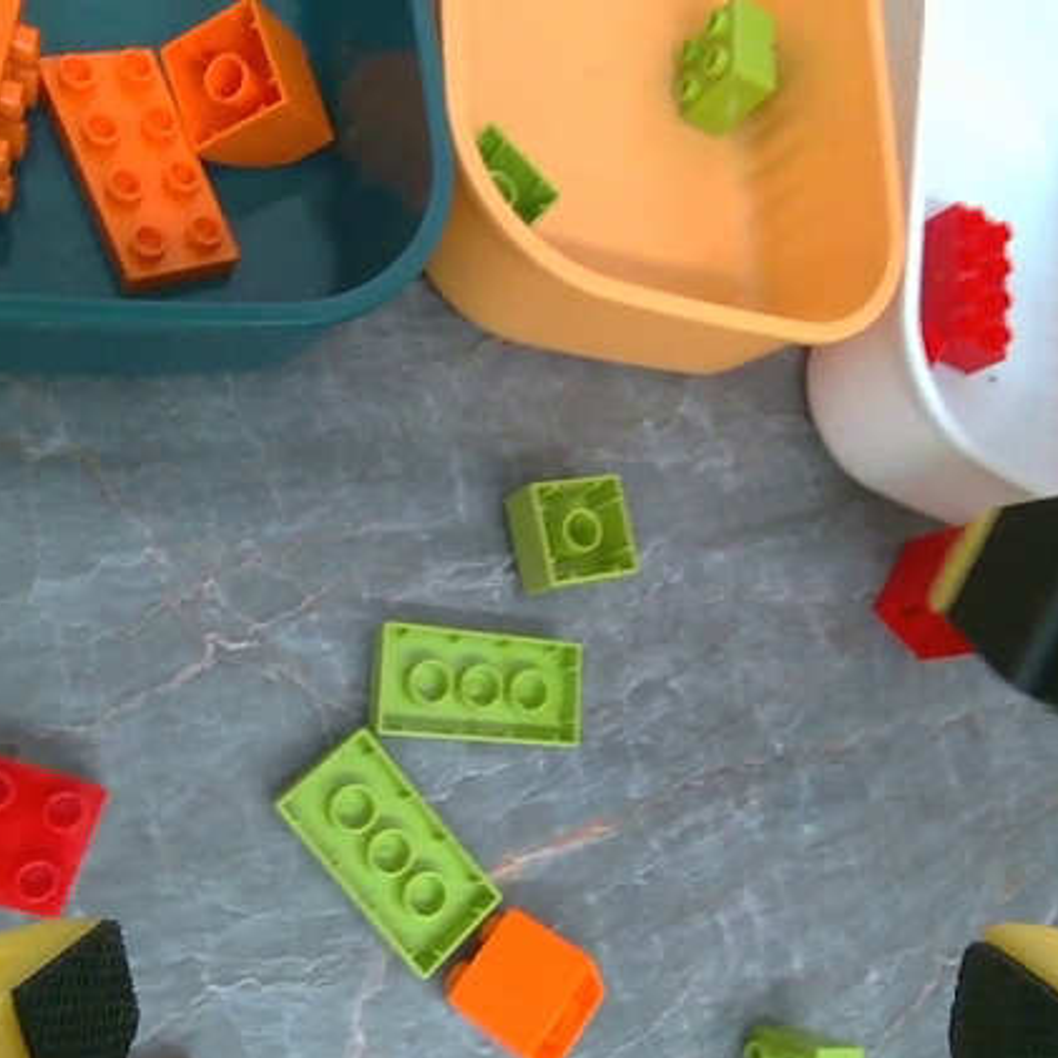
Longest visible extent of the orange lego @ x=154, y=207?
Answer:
0.064 metres
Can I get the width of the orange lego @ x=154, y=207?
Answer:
0.031 metres
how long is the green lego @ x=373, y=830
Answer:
0.064 metres
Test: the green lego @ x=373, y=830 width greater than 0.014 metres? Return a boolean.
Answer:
True
